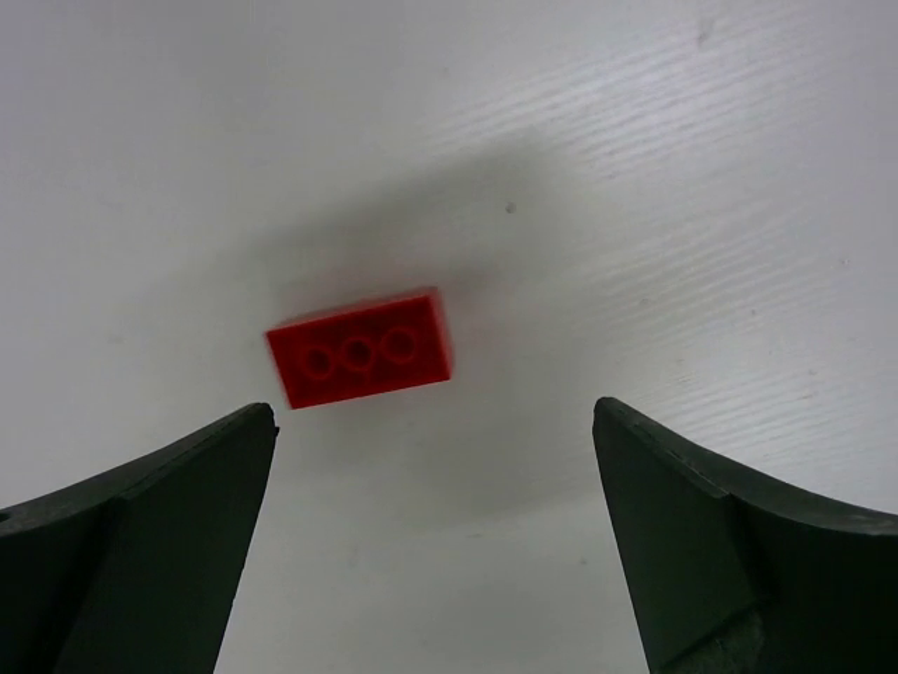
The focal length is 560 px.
the red lego brick at pixel (361, 351) left/right of gripper: left
remaining stroke from the jaw tips to the red lego brick at pixel (361, 351) (inches): 2.0
